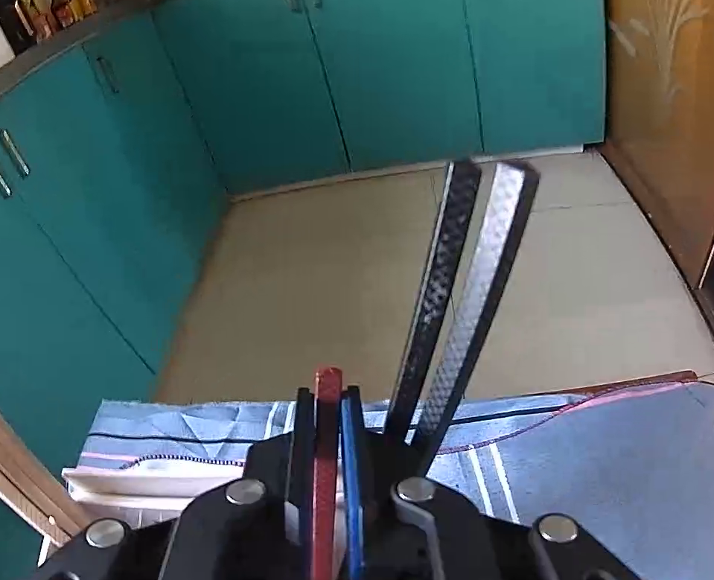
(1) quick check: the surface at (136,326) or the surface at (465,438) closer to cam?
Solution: surface at (465,438)
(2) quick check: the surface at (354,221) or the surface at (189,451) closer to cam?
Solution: surface at (189,451)
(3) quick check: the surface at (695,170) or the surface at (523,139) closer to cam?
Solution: surface at (695,170)
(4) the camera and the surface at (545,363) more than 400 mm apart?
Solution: yes
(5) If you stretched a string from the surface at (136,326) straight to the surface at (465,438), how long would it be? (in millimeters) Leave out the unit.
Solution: 854
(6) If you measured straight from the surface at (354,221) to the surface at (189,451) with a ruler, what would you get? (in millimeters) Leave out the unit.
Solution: 1043
